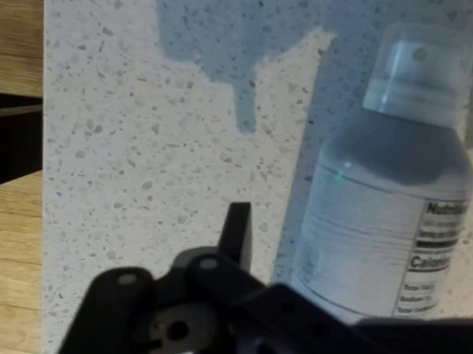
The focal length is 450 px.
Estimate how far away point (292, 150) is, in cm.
19.9
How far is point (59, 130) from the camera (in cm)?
20.4
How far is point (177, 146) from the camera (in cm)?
20.2
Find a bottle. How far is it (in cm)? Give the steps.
Location: (393, 177)
Opposite edges: (319, 153), (470, 196)
Apparent size = sqrt((470 - 319)**2 + (196 - 153)**2) = 157 px
Physical size ~ 5.3 cm
Distance = focal length * physical size / apparent size = 450 * 5.3 / 157 = 15.2 cm
